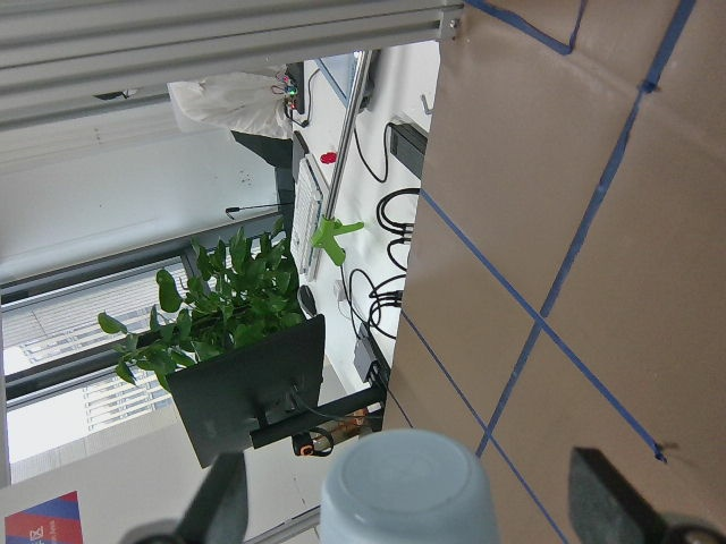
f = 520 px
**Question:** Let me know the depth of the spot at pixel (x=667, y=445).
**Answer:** 43.9 cm.

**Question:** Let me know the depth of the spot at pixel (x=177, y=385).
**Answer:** 95.5 cm.

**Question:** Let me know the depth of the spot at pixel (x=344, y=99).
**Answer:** 92.5 cm.

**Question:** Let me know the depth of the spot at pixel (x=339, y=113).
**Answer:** 102.2 cm.

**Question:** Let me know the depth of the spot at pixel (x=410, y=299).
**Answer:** 81.5 cm.

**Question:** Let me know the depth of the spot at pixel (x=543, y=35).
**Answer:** 42.1 cm.

